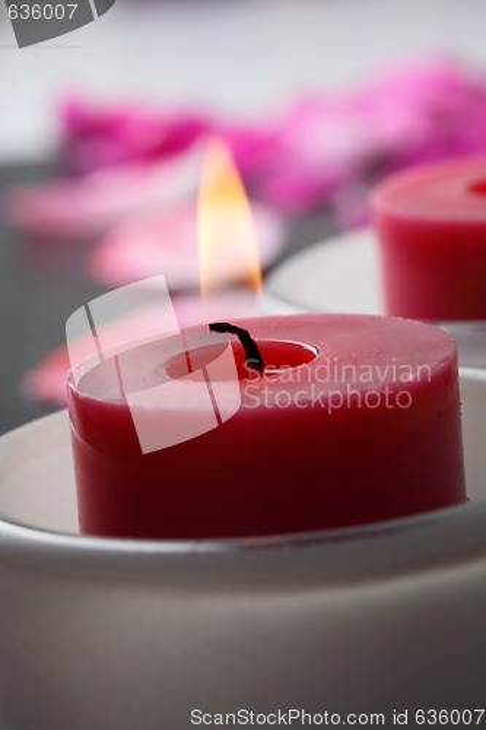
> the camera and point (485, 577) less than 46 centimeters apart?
yes
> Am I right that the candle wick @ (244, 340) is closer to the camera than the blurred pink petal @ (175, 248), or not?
yes
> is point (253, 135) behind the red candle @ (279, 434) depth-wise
yes
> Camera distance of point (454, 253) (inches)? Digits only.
11.0
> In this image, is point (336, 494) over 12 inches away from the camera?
no
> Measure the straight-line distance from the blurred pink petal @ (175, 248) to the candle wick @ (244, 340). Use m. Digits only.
0.232
